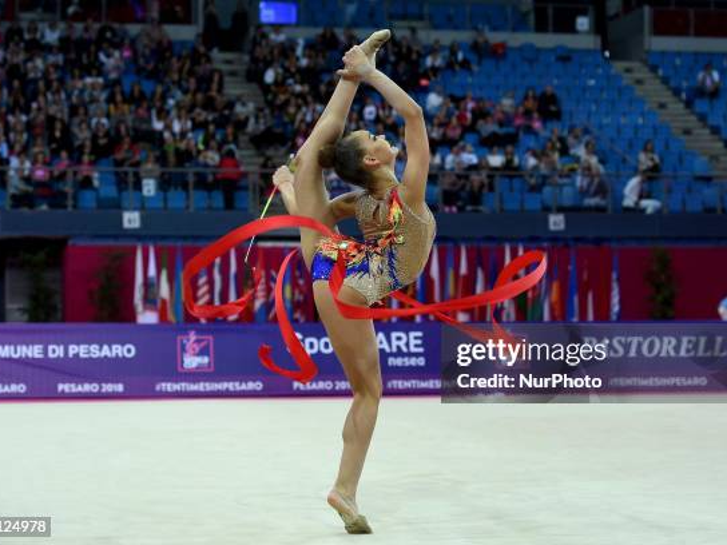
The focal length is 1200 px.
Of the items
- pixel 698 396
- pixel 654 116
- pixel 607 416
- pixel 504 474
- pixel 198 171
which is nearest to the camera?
pixel 504 474

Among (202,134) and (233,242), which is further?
(202,134)

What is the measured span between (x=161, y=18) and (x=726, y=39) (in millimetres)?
15387

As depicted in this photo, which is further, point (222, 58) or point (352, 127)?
point (222, 58)

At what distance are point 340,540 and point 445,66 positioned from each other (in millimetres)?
23403

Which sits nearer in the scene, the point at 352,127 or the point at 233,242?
the point at 233,242

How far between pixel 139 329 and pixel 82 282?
26.9 feet

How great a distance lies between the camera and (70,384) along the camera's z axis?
15.7 meters

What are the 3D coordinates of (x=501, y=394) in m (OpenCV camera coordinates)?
(1.77, 1.57, 15.35)

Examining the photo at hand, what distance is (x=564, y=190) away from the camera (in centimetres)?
2453

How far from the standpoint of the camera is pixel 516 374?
51.0 ft

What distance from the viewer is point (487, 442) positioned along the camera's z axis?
34.1 ft

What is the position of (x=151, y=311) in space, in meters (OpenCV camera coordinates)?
(-4.15, 0.77, 23.48)

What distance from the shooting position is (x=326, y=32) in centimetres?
2797

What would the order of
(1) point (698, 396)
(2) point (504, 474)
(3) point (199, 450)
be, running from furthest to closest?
(1) point (698, 396) → (3) point (199, 450) → (2) point (504, 474)

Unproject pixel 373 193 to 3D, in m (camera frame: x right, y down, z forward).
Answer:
(0.05, -0.42, 6.40)

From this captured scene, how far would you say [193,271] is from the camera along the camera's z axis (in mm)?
6499

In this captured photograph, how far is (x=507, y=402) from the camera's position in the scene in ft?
49.2

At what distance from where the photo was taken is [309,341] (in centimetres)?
1614

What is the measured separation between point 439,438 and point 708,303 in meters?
16.8

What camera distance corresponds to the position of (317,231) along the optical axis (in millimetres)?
6458

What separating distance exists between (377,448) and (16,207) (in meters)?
14.1

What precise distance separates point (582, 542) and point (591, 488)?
1834 mm
